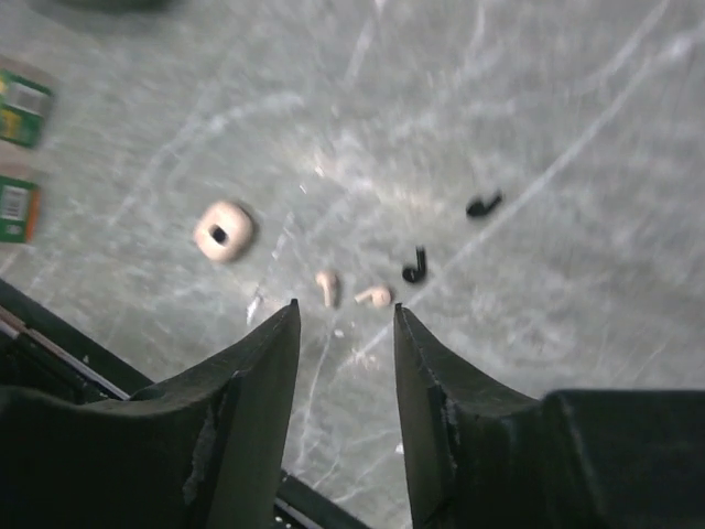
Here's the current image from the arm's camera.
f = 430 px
point (331,215) ↔ point (303,434) distance (centimeters) = 19.4
point (452,248) ↔ point (258,170) distance (centimeters) = 19.4
point (188,325) ↔ point (434,119) distance (centimeters) = 29.8
point (188,325) depth (centimeters) = 42.2
point (434,119) camera distance (centimeters) = 35.6
camera-to-point (452,248) distance (centimeters) = 34.7
